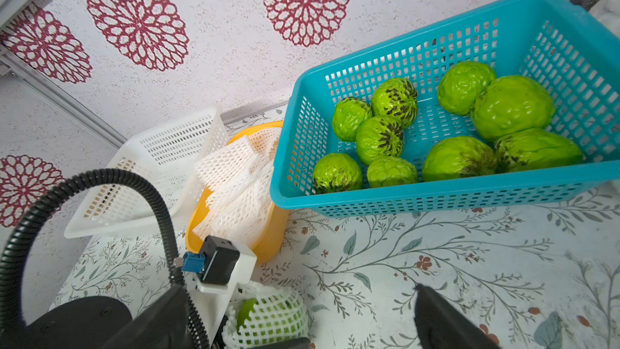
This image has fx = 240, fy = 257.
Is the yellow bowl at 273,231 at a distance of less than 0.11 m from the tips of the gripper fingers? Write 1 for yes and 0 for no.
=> 0
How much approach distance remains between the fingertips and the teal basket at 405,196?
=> 13 cm.
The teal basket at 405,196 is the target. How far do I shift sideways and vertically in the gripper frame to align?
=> Move 10 cm right and 4 cm down.
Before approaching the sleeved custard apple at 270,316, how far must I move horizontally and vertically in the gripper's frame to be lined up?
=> It's 3 cm left and 13 cm down.
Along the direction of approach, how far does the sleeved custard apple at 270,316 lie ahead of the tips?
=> About 8 cm.
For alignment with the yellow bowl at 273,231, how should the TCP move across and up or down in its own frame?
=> You'd move 4 cm left and 14 cm down.
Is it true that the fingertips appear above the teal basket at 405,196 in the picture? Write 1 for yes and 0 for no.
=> 0.
